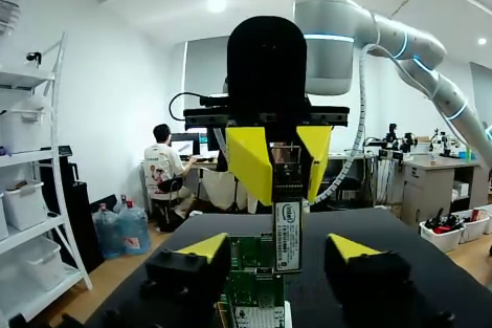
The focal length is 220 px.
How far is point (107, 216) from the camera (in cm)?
144.1
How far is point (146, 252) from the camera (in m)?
1.614
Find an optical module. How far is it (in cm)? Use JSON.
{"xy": [287, 236], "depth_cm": 9.7}
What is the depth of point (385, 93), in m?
2.937
